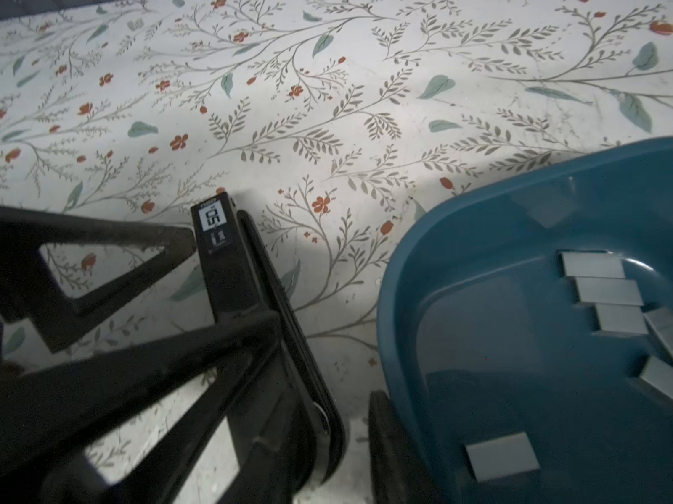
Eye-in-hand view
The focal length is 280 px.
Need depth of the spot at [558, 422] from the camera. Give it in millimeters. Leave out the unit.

129

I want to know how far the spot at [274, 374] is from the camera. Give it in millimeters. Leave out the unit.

107

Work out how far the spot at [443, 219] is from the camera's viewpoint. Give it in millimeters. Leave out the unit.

113

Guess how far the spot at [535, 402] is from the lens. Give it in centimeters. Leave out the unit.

13

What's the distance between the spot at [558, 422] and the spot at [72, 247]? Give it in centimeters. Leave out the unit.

32

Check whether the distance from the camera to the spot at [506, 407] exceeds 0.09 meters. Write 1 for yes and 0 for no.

1

